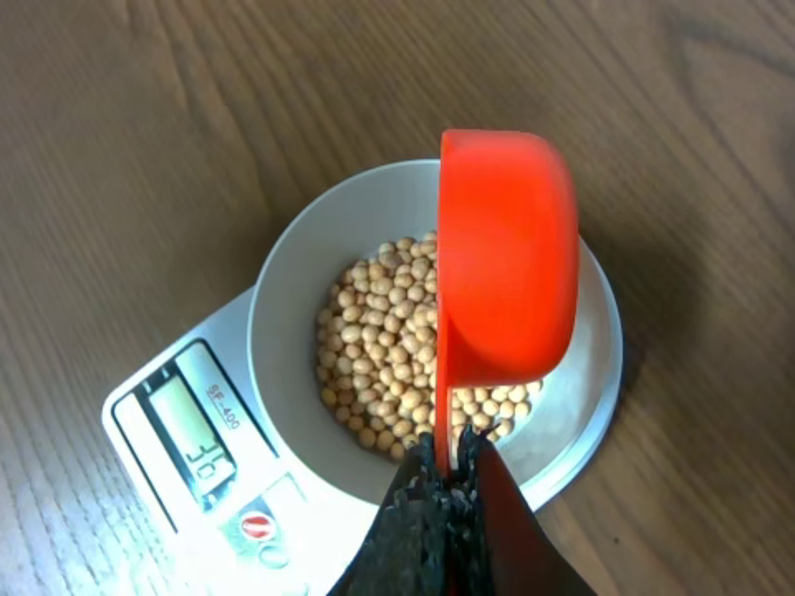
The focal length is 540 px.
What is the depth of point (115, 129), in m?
0.300
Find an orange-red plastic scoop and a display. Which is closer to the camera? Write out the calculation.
Orange-red plastic scoop: pixel (504, 201), depth ≈ 10.3 cm
Display: pixel (196, 441), depth ≈ 23.5 cm
Compare the depths: 10.3 < 23.5
Closer to the camera: orange-red plastic scoop
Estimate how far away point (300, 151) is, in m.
0.292
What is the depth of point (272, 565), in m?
0.221
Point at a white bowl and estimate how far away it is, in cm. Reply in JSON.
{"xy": [376, 209], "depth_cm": 20.7}
